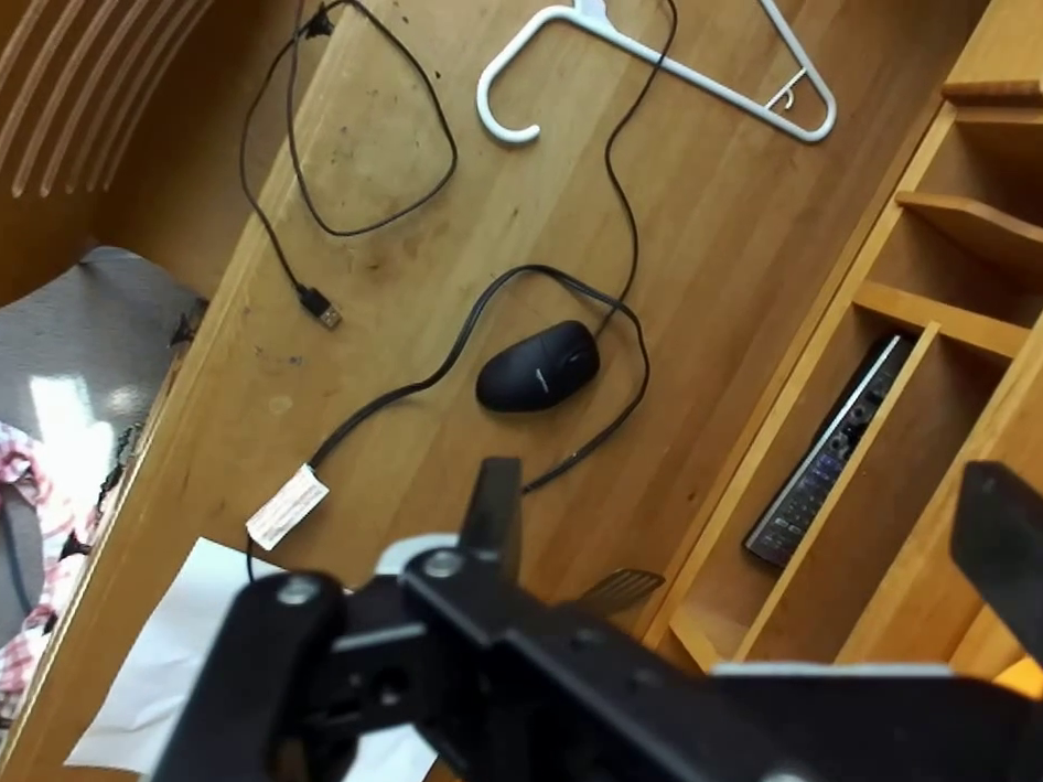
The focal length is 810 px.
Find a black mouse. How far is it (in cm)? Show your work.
Location: (545, 367)
Edges: (479, 402), (596, 344)
Size in pixels = sqrt((596 - 479)^2 + (402 - 344)^2) = 131 px
True size ≈ 10.7 cm
Distance = focal length * true size / size in pixels = 810 * 10.7 / 131 = 66.2 cm
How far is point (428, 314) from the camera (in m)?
0.63
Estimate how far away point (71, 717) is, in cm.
63.2
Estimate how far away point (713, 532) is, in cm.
60.4
